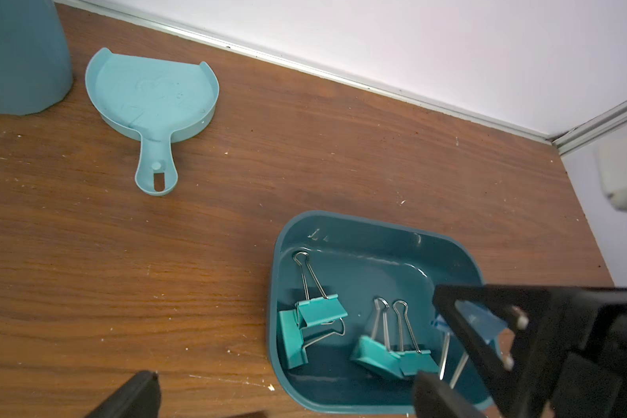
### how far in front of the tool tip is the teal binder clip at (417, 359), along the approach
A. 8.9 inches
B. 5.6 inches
B

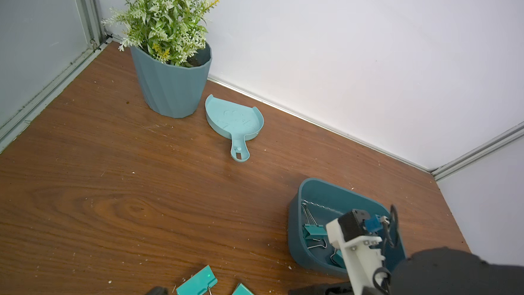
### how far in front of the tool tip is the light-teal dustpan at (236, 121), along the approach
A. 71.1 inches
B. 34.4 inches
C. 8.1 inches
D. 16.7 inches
D

